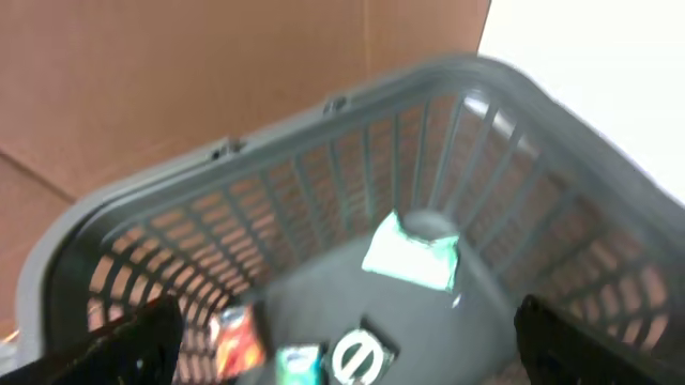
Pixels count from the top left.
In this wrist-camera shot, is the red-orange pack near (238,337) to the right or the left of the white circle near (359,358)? Left
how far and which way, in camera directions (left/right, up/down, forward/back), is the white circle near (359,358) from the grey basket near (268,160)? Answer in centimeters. 8.5 centimetres right / 22.4 centimetres down / 9.6 centimetres forward
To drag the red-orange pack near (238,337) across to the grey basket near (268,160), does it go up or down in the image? Up
